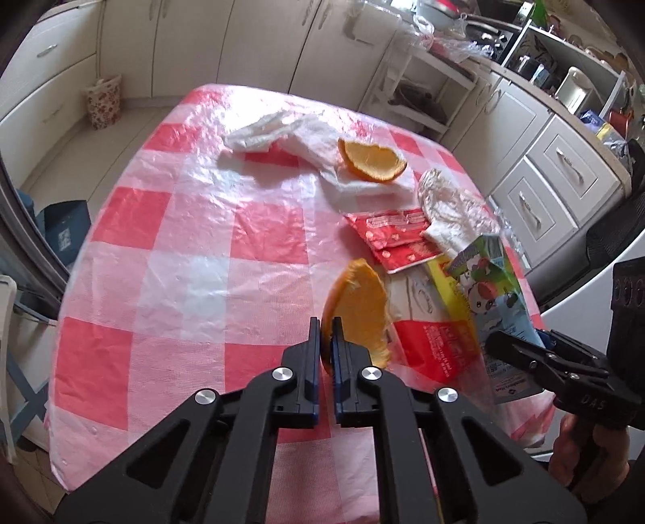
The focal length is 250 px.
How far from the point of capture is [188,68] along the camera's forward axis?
0.793m

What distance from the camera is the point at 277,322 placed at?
0.142 m

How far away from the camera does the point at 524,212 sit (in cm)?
61.6

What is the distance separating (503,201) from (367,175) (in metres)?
0.787

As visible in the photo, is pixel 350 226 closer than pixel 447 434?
No

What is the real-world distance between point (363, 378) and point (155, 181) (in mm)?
205

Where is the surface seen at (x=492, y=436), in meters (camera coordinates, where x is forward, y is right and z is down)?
(0.043, 0.047, 0.048)

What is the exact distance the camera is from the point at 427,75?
2.954ft

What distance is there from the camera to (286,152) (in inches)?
9.44

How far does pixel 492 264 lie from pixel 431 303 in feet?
0.189

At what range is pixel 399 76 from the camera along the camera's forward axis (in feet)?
2.537

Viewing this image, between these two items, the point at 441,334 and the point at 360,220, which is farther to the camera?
the point at 360,220

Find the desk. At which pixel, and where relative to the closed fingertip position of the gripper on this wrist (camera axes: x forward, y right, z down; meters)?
[169, 250], offset (0.011, -0.098, -0.042)

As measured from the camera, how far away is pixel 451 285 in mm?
192

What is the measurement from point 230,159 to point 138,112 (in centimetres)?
130.4

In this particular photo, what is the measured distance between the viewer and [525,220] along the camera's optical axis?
61.4 centimetres

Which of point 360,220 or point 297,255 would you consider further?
point 360,220

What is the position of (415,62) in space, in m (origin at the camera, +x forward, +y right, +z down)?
(0.836, 0.455, -0.953)
